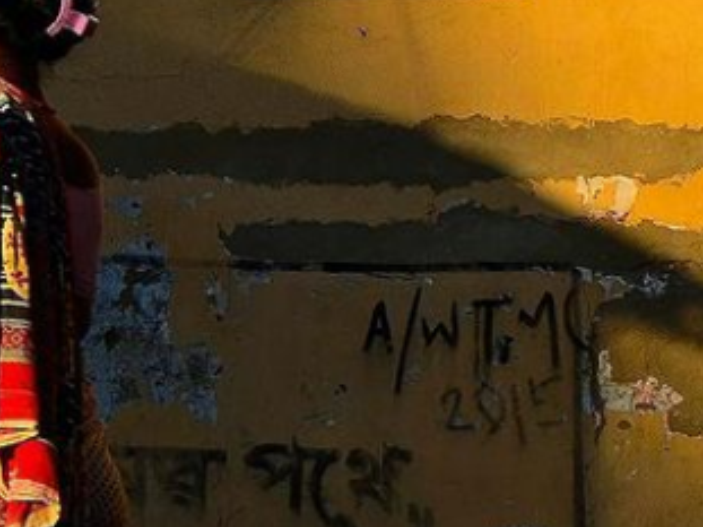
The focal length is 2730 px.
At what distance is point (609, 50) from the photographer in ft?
30.1

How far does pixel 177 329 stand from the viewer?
922 cm

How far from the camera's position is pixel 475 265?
9141mm

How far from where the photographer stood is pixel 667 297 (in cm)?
907

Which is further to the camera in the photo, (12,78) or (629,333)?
(629,333)

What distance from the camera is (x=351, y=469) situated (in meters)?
9.13

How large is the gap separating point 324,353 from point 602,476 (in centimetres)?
102

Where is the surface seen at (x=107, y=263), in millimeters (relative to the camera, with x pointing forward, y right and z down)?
(9268, -826, 0)

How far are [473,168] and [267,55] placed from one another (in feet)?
2.63

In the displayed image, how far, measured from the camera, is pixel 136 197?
931 cm

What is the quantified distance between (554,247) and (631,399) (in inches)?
22.4

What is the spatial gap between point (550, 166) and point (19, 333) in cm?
564

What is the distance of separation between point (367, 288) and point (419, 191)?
37 centimetres

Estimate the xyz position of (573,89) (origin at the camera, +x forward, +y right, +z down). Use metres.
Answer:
(9.16, 0.74, -0.59)

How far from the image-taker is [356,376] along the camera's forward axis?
9156mm

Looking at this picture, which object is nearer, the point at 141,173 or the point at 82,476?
the point at 82,476

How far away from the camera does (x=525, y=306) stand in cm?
910

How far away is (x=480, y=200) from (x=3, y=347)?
5.62 metres

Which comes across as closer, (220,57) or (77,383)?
(77,383)

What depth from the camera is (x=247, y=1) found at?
30.5 feet

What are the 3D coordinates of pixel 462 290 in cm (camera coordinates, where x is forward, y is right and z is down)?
(913, 37, 9)
